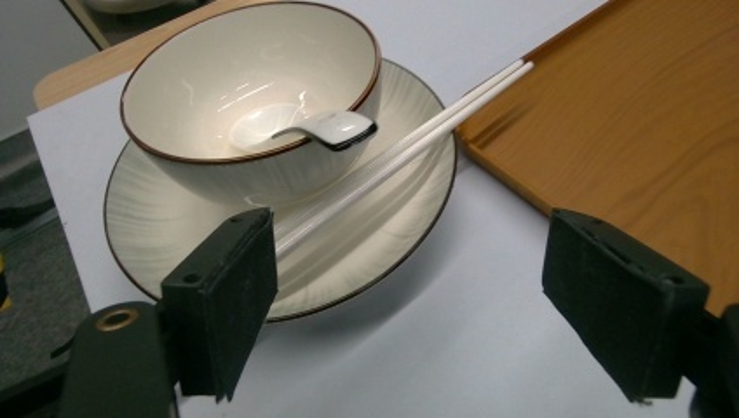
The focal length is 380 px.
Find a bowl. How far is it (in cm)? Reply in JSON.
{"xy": [276, 63], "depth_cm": 19.7}
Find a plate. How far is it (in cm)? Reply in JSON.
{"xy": [162, 220], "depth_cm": 19.7}
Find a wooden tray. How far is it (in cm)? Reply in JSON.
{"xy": [607, 136], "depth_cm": 21.4}
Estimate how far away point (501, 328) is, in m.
0.164
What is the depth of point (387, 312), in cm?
17.2
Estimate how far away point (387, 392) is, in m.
0.153
